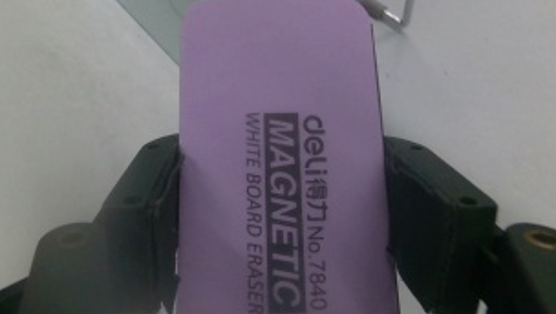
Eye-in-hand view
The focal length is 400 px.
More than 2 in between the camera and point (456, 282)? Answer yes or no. yes
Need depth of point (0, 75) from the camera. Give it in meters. It's 0.224 m away.
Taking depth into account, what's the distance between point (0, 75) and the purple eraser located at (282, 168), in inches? The distance is about 8.7 in.
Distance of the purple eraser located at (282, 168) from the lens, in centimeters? 9.0 cm from the camera.
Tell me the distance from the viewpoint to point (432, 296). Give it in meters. Somewhere near 0.077 m.
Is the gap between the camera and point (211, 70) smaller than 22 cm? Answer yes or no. yes
